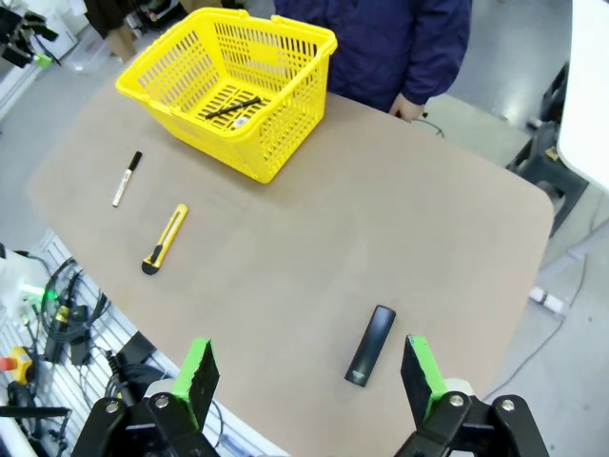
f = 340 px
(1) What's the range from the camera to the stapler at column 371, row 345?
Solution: 44.1 cm
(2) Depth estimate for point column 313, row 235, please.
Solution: 56.4 cm
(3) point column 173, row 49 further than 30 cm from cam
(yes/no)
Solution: yes
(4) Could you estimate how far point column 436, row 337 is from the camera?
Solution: 47.4 cm
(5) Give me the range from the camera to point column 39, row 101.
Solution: 247.2 cm
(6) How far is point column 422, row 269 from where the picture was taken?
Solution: 51.5 cm
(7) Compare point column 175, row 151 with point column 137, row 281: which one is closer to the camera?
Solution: point column 137, row 281
